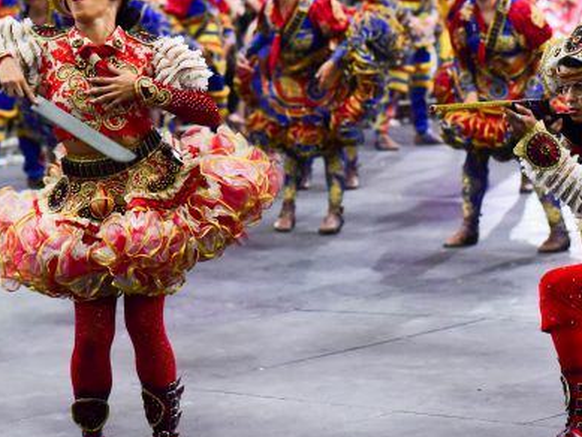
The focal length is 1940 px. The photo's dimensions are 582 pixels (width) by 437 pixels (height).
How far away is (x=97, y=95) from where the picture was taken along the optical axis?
249 inches

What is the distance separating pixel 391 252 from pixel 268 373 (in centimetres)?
351

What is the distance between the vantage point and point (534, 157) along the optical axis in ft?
20.4

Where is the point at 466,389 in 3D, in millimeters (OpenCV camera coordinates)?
(691, 677, 7656)

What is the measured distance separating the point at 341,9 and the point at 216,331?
11.0 ft

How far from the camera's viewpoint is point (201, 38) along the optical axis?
1554 cm

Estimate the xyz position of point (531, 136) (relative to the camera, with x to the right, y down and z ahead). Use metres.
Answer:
(0.77, -0.26, 6.18)

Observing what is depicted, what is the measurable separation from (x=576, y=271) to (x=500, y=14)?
4.99 metres

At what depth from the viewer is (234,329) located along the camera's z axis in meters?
9.19

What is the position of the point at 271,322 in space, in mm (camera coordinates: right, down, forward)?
(-93, 500, 9364)

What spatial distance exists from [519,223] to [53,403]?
216 inches

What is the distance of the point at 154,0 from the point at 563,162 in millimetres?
10290

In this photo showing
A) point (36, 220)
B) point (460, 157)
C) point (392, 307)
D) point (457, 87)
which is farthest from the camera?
point (460, 157)

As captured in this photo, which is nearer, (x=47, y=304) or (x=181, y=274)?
(x=181, y=274)

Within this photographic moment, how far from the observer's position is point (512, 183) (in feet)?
48.2

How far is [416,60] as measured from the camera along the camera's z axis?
18.4 meters

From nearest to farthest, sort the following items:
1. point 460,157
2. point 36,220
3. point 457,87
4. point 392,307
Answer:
1. point 36,220
2. point 392,307
3. point 457,87
4. point 460,157

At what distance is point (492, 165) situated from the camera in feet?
53.7

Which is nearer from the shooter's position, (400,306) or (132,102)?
(132,102)

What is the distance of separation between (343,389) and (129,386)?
34.3 inches

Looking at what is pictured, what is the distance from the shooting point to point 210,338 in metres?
8.98

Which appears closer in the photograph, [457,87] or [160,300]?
[160,300]

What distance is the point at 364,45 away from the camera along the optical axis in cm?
1188
